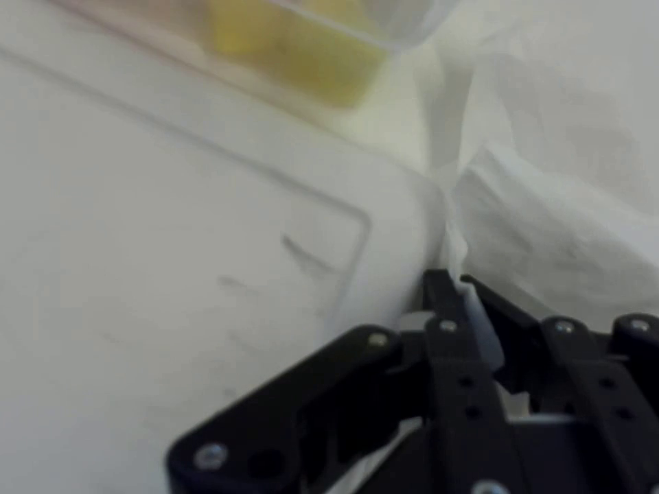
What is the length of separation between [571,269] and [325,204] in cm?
8.8

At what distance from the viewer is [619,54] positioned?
210 millimetres

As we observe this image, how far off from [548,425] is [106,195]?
154 millimetres

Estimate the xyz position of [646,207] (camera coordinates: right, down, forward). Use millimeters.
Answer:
(127, -16, 194)

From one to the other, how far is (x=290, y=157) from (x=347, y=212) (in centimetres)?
2.9

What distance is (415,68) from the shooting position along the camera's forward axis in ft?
0.649

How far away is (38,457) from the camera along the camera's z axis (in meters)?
0.162

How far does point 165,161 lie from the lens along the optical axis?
0.181 m

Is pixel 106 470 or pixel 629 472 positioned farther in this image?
pixel 106 470

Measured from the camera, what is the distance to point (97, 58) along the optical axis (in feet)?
0.608

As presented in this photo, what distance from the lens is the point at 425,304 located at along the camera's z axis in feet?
0.513

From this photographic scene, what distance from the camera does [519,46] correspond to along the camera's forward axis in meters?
0.205

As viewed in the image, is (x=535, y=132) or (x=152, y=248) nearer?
(x=152, y=248)

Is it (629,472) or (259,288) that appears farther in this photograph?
(259,288)

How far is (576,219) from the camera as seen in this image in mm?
159

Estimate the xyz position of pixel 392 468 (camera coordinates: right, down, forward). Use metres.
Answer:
(0.011, 0.037, 0.084)

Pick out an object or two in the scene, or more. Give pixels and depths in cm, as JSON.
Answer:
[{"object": "napkin", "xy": [569, 239], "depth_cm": 16.0}, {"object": "translucent lid", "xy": [391, 226], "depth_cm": 18.6}]
